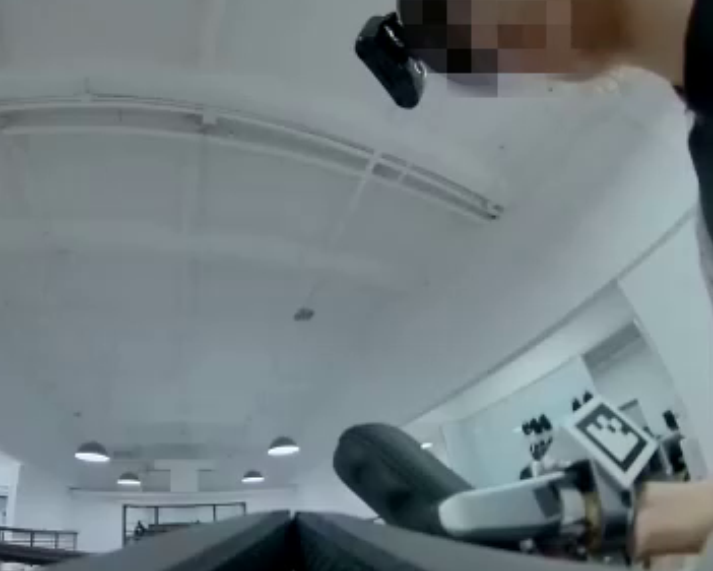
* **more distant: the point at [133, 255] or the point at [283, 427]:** The point at [283, 427]
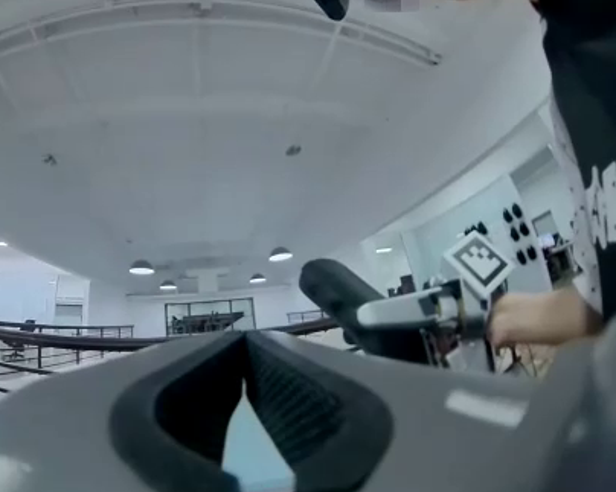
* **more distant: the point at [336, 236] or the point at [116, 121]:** The point at [336, 236]
